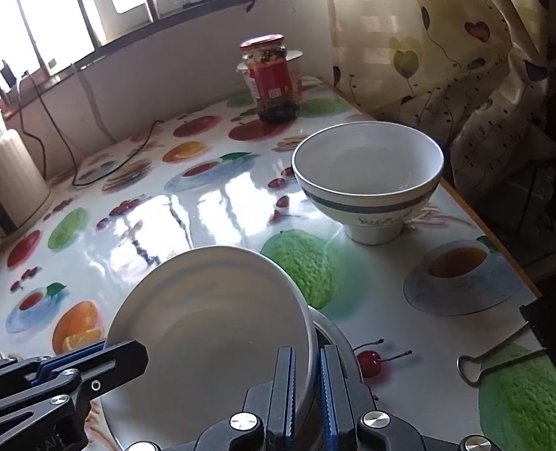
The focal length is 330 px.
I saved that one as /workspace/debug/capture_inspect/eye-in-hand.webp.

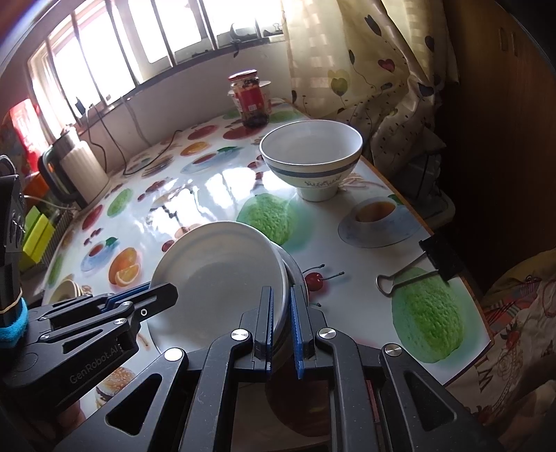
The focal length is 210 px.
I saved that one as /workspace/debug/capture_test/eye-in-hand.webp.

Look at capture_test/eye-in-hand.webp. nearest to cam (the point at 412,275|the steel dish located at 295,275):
the steel dish located at 295,275
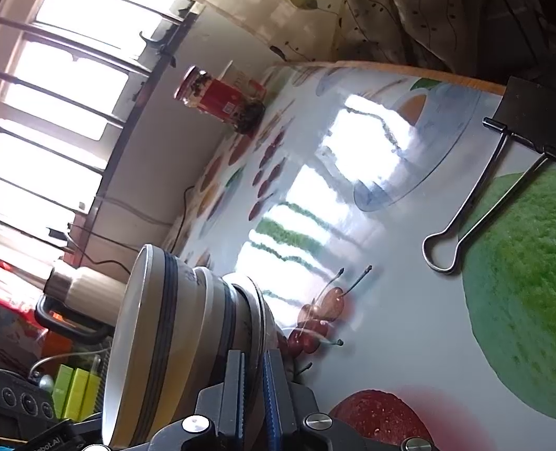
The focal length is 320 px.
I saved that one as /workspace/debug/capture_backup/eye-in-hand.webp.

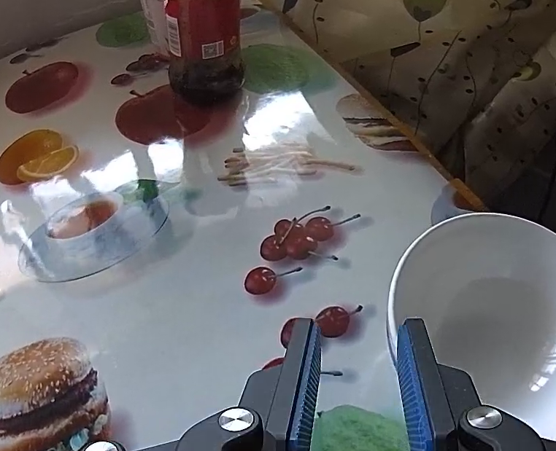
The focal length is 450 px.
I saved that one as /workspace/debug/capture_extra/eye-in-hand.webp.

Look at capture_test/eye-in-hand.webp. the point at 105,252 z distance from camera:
28.8cm
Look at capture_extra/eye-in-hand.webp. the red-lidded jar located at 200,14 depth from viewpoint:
29.8cm
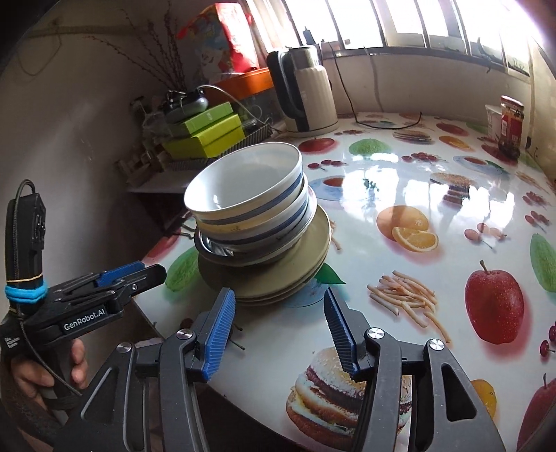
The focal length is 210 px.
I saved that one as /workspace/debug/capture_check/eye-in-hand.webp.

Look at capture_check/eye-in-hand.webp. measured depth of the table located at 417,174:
27.2cm
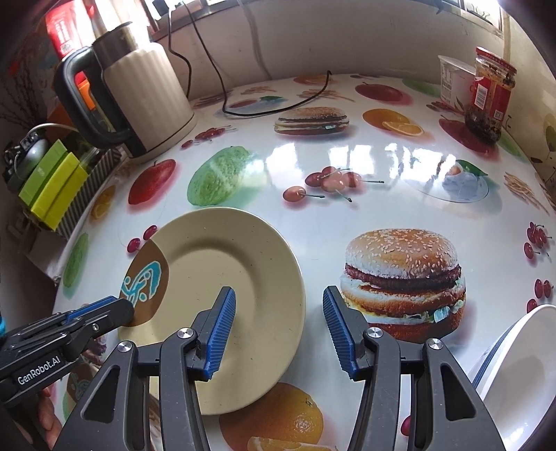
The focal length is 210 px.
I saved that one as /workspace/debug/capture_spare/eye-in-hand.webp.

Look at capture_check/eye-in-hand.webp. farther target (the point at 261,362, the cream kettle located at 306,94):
the cream kettle located at 306,94
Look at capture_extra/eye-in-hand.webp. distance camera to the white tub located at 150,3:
35.5cm
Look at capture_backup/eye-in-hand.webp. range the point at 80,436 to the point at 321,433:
17.1cm
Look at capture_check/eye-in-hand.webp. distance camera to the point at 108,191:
77.2cm
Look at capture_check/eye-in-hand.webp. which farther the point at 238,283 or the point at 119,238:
the point at 119,238
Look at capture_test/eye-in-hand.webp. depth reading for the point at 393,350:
6.4cm
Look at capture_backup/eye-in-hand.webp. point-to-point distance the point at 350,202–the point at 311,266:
4.5cm
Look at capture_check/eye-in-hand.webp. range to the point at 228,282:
19.4cm
